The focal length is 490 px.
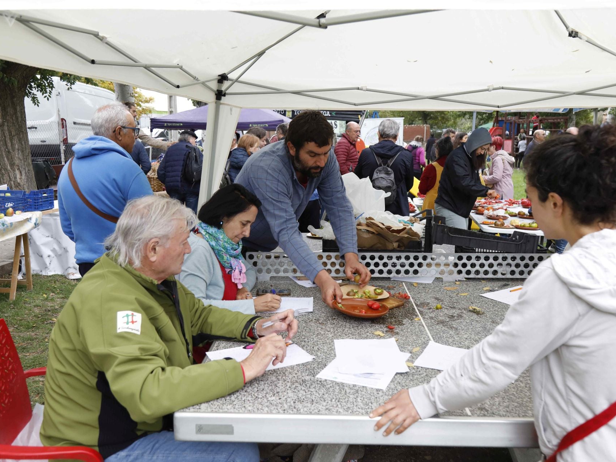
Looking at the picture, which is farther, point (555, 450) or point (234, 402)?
point (234, 402)

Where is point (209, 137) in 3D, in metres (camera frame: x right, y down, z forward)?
(-0.83, -0.79, 4.11)

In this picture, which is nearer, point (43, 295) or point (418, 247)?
point (418, 247)

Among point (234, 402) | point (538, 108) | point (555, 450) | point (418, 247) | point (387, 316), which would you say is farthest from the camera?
point (538, 108)

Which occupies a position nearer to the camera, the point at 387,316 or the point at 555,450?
the point at 555,450

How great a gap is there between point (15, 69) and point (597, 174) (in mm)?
8430

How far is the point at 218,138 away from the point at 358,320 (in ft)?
8.15

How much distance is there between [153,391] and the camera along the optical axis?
1.45 metres

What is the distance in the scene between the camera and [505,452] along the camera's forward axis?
113 inches

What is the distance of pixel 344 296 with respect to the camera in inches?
99.8

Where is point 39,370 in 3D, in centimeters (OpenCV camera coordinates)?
(-115, 60, 208)

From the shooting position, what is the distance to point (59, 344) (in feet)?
5.31

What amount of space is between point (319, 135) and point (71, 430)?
6.17ft

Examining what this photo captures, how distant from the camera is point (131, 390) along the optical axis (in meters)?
1.43

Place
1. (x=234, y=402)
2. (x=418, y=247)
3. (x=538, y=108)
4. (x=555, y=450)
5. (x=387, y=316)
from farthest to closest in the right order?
(x=538, y=108), (x=418, y=247), (x=387, y=316), (x=234, y=402), (x=555, y=450)

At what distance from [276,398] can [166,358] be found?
0.46 meters

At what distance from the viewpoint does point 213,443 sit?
5.46ft

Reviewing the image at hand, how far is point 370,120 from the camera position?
13425 mm

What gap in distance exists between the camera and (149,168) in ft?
24.8

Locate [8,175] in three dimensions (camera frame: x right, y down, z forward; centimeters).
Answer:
(-492, -91, 798)

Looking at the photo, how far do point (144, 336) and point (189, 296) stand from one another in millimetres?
599

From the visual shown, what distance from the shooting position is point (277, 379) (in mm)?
1705

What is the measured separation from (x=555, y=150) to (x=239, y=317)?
1410mm
